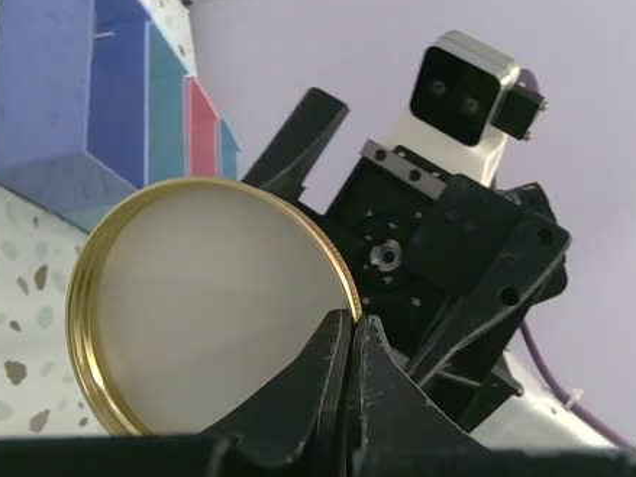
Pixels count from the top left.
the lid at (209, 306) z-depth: 16cm
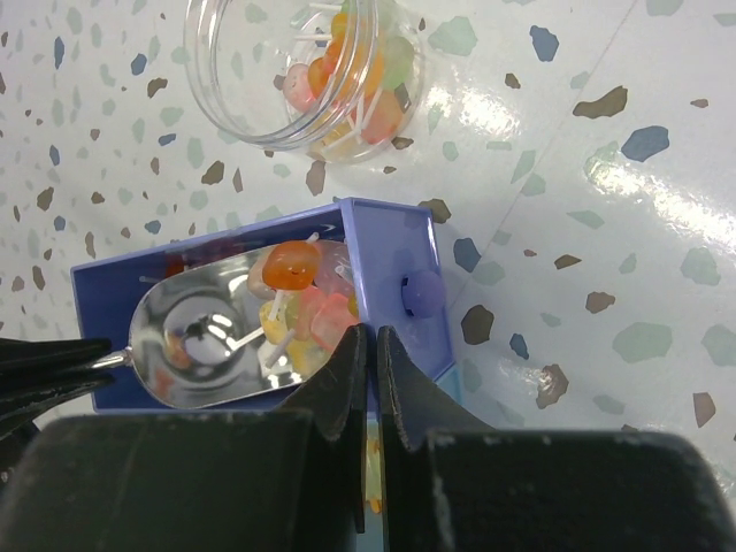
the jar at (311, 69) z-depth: 21cm
